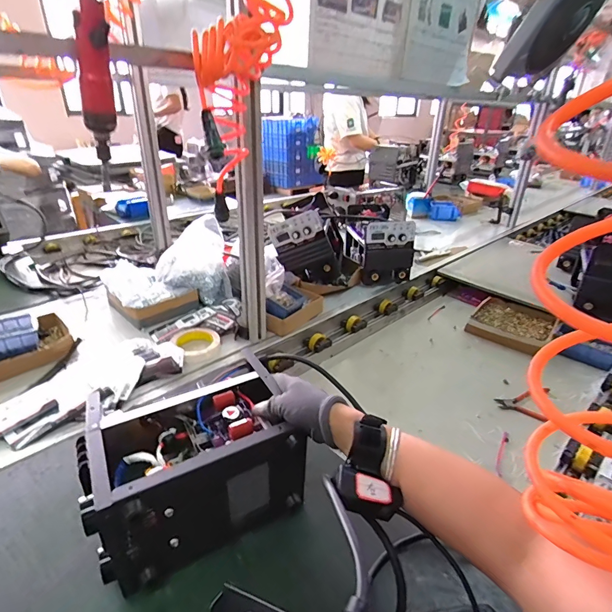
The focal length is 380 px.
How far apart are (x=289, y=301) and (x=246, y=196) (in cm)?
30.3

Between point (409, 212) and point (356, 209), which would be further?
point (409, 212)

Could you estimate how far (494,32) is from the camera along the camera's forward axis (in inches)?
83.05

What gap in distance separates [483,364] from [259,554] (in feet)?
2.622

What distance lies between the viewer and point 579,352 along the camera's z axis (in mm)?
1029

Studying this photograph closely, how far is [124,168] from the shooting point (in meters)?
2.267

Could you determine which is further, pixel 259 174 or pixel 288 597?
pixel 259 174

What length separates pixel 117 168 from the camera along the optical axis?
224.1 centimetres

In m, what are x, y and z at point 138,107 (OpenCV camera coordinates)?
(-0.413, -0.492, 0.940)

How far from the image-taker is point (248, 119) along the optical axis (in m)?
0.660

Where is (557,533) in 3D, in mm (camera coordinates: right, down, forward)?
(165, 150, 255)

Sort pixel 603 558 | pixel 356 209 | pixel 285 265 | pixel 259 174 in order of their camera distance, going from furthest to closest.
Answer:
pixel 356 209
pixel 285 265
pixel 259 174
pixel 603 558

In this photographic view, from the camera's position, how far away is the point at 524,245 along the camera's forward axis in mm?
1705

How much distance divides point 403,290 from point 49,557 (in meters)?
1.062

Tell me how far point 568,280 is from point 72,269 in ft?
5.521

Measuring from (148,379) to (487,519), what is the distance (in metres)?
0.616

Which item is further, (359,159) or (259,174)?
(359,159)

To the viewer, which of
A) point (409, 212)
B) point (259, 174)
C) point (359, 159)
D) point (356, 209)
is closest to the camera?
point (259, 174)

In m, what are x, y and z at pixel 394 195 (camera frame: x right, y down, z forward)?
(0.342, -0.426, 1.473)

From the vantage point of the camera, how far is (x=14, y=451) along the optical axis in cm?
58.8

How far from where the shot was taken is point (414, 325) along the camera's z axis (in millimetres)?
1142

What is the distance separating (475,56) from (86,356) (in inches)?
63.80

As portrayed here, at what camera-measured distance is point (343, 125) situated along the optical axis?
246.6cm
